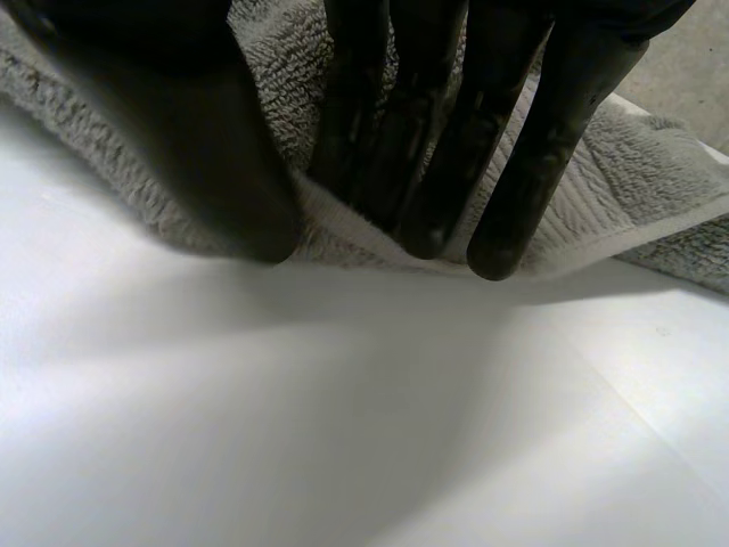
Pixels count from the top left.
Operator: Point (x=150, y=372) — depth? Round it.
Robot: 12 centimeters
